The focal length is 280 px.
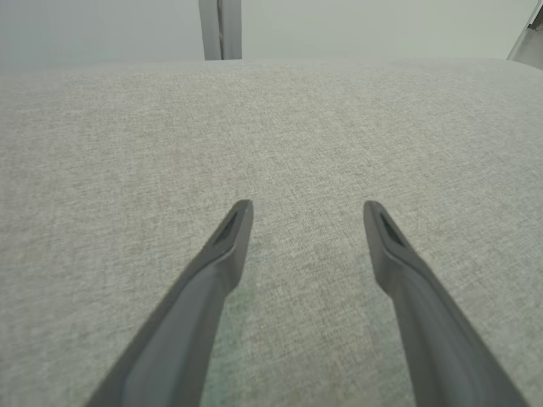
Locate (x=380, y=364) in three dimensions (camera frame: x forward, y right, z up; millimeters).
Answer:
(92, 38, -56)

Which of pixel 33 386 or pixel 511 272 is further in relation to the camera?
pixel 511 272

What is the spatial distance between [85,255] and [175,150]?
0.071 meters

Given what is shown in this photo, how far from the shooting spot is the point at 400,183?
0.497 ft

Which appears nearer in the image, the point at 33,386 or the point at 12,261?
the point at 33,386

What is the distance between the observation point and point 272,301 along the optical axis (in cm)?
10.5

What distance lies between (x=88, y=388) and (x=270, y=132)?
14.7 centimetres

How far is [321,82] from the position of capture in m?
0.244

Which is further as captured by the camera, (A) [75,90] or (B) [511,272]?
(A) [75,90]

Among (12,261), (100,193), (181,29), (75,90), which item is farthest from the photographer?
(181,29)

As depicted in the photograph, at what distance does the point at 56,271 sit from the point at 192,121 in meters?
0.112

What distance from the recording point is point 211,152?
16.0cm

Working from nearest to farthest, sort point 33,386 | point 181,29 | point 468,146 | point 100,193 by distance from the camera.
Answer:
point 33,386
point 100,193
point 468,146
point 181,29

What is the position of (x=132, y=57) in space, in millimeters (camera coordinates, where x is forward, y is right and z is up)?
(508, -251, 266)

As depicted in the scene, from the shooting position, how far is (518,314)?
0.104 meters

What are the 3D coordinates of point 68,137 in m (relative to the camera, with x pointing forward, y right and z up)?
(0.164, -0.115, 0.038)

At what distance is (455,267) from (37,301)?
6.54 inches

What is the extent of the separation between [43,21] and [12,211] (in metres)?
0.488

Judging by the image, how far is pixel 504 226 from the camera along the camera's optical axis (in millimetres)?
134

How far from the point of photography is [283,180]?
14.7cm

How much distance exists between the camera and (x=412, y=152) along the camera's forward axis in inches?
6.79

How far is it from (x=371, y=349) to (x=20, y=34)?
63.4 centimetres

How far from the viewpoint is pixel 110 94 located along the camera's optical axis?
0.205m
